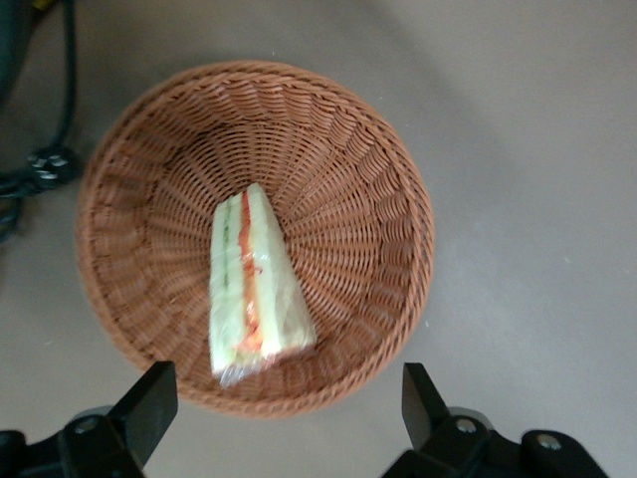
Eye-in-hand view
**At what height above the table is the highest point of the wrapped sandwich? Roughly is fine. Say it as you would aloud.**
one hundred thirty-one millimetres

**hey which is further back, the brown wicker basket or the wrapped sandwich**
the brown wicker basket

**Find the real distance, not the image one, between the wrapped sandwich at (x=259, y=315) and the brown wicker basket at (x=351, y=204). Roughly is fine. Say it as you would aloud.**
one hundred thirty-six millimetres

